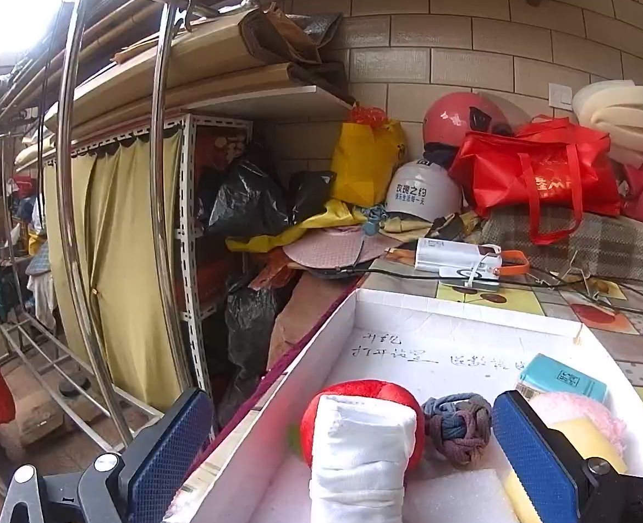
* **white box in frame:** yes
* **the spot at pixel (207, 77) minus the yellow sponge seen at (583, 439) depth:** 56.5 centimetres
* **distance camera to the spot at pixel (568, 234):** 57.6 centimetres
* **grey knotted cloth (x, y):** (458, 427)
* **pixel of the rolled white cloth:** (361, 480)
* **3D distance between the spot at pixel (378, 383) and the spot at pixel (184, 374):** 74.8 centimetres
